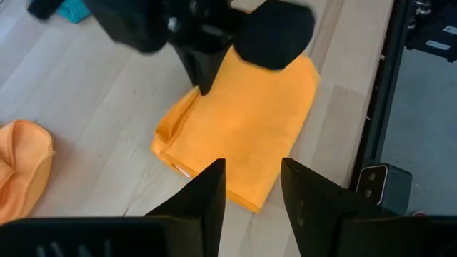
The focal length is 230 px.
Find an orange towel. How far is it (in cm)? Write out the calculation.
Pixel: (237, 124)
Edges: (192, 90), (294, 141)
Span in the image = √((294 - 192)² + (141 - 90)²) = 114 px
Real span ≈ 13.7 cm
Distance = focal length · real span / span in the image = 230 · 13.7 / 114 = 27.6 cm
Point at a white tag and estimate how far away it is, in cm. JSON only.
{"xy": [433, 43], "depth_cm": 49.8}
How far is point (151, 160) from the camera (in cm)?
28.4
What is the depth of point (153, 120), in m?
0.300
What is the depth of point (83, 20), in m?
0.349
